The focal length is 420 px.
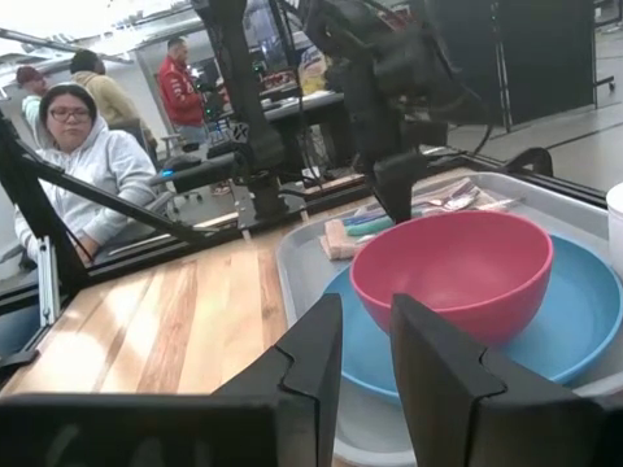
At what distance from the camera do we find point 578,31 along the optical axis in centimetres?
337.9

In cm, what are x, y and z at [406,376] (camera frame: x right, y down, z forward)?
(2.0, 3.1, 8.9)

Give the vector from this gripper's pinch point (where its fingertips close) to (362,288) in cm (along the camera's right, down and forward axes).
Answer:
(2.8, 2.5, 22.7)

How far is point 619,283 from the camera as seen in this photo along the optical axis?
0.998ft

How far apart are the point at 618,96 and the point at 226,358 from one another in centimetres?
445.3

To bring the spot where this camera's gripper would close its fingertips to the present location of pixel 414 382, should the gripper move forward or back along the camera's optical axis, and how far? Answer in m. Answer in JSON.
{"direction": "back", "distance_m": 0.025}

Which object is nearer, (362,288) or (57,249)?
(362,288)

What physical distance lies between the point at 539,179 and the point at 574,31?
3.71m

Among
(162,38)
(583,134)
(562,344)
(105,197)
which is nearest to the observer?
(562,344)

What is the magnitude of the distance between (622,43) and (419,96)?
5.65 metres

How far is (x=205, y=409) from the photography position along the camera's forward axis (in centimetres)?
3.5

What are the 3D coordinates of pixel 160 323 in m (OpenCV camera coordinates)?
(-0.194, 0.116, 0.544)

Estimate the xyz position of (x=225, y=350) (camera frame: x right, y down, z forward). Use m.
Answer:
(-0.090, 0.123, 0.443)

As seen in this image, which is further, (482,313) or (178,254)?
(178,254)

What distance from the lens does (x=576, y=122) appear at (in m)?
3.44

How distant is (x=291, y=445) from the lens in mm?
41

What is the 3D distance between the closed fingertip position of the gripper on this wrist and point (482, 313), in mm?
172

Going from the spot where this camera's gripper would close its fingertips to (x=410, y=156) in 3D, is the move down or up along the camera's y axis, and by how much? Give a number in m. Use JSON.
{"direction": "up", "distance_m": 0.104}

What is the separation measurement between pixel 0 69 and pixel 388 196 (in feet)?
14.75

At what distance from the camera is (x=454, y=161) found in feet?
2.61

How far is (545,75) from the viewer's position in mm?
3507

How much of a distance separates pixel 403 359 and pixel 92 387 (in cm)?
46.1

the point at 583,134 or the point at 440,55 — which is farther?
the point at 583,134

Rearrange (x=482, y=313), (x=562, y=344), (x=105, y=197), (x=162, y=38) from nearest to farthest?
1. (x=482, y=313)
2. (x=562, y=344)
3. (x=105, y=197)
4. (x=162, y=38)

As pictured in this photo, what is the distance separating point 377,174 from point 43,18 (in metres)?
4.55

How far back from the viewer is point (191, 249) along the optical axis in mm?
771

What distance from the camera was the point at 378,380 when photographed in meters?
0.33
